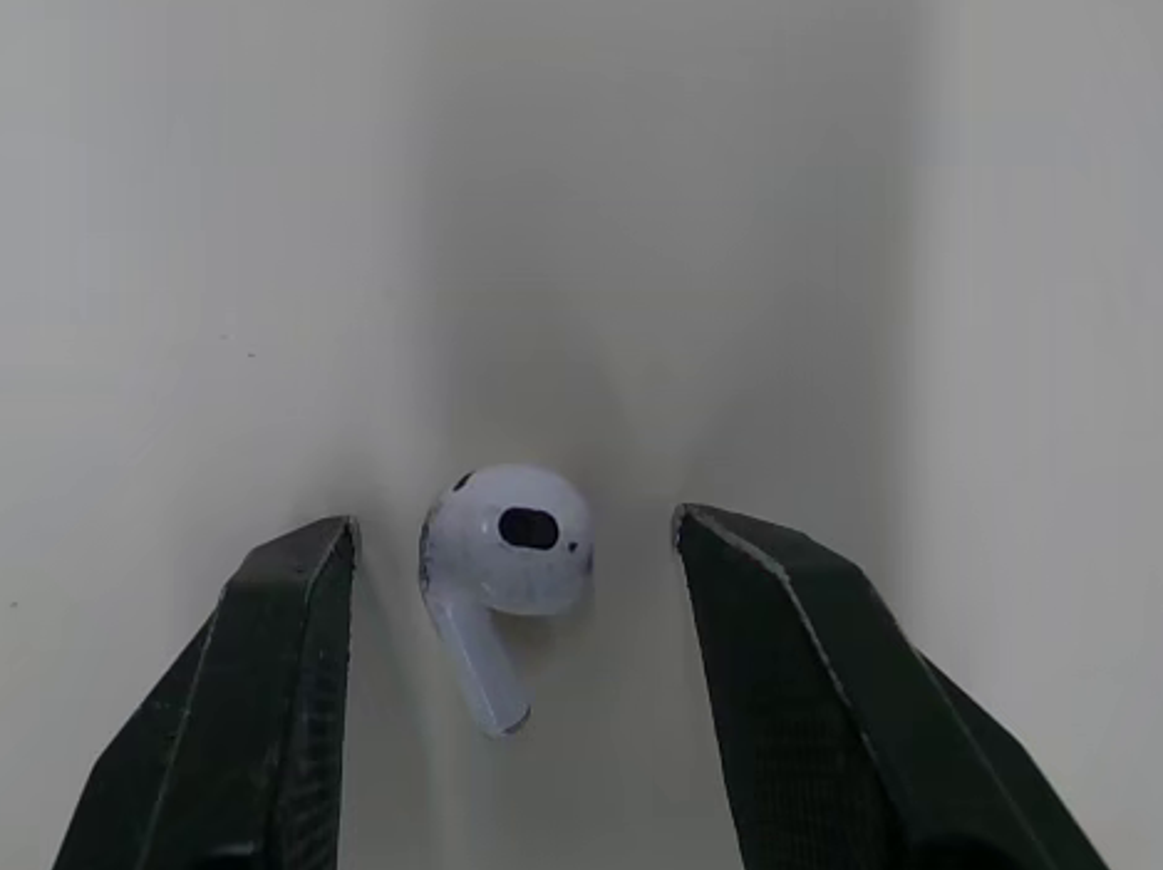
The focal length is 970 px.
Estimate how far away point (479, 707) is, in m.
0.102
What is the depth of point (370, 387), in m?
0.098
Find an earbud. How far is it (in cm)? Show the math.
Location: (504, 541)
Edge pixels: (505, 467), (505, 732)
Span in the image = 732 - 467 = 265 px
Actual span ~ 2.8 cm
Depth = focal length * actual span / span in the image = 970 * 2.8 / 265 = 10.2 cm
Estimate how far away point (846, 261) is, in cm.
9.9
